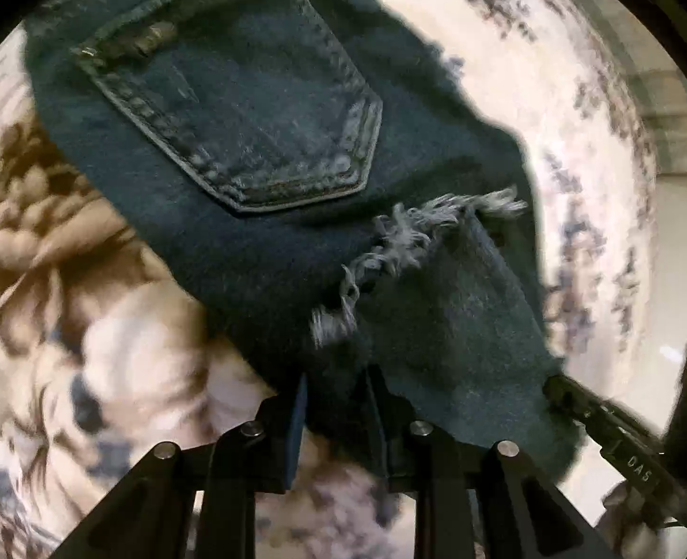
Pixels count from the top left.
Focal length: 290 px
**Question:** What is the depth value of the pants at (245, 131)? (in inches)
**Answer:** 4.3 inches

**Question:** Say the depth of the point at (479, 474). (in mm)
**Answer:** 60 millimetres

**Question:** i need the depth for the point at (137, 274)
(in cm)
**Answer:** 10.8 centimetres

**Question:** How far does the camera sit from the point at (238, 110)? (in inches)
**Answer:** 4.2 inches

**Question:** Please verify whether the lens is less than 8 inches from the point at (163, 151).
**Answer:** Yep

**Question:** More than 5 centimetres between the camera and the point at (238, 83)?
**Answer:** Yep

